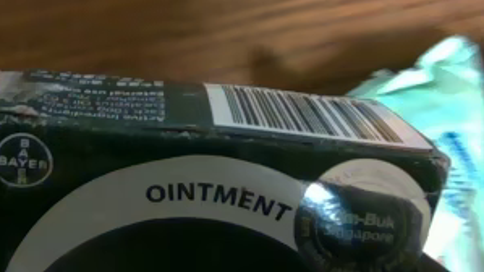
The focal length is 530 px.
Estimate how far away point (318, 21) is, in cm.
18.1
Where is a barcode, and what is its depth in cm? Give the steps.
Location: (251, 107)
Endpoints: (210, 103), (410, 126)
Apparent size = sqrt((410 - 210)^2 + (126 - 103)^2) = 201 px
Physical size: about 3.0 cm
Depth = focal length * physical size / apparent size = 530 * 3.0 / 201 = 7.9 cm
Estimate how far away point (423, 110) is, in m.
0.156
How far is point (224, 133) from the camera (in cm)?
6.8
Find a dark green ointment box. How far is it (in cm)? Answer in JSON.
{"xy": [204, 212], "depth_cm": 6.8}
